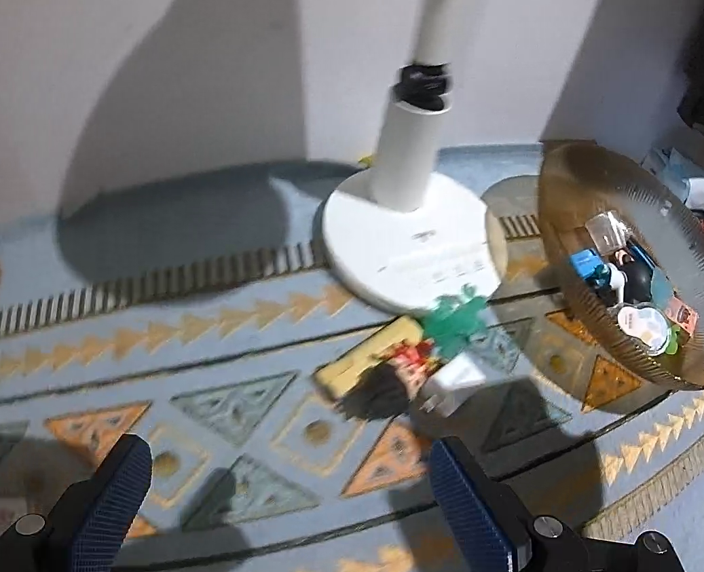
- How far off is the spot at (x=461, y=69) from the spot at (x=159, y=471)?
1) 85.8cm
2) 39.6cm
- 2
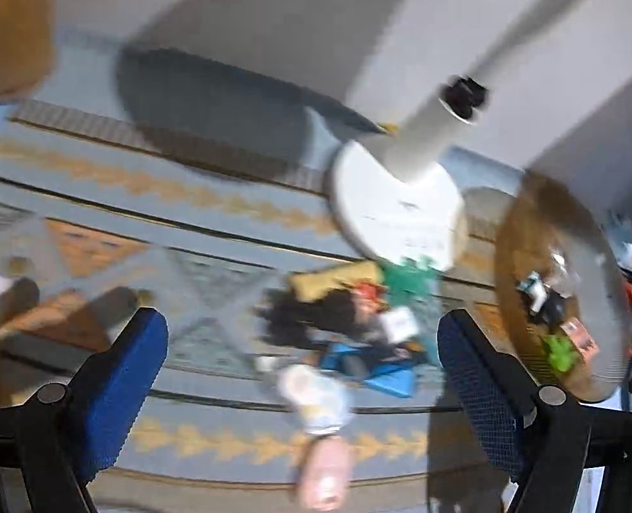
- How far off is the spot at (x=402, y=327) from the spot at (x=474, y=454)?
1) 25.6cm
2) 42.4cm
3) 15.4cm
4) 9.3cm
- 3
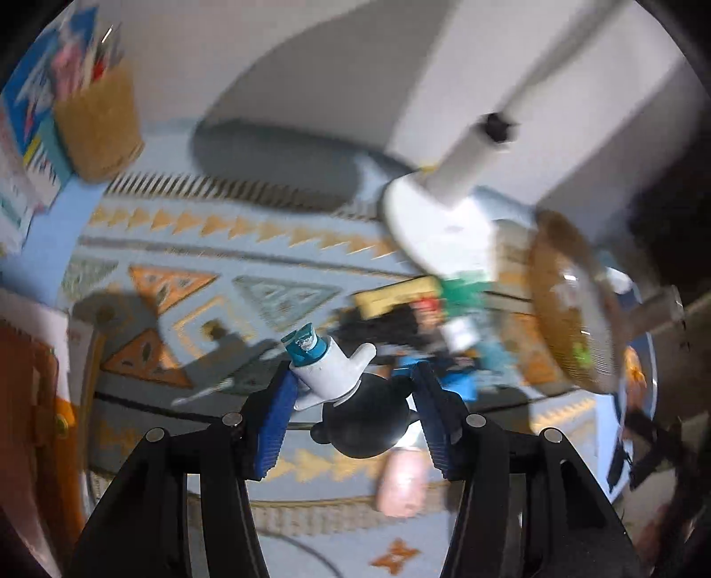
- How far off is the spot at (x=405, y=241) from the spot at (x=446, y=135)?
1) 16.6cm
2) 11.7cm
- 1
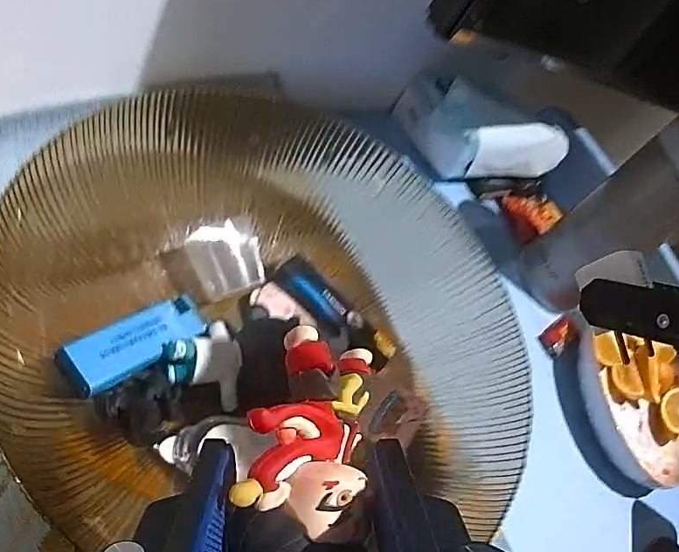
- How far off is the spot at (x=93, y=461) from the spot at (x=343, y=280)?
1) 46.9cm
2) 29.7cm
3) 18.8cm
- 3
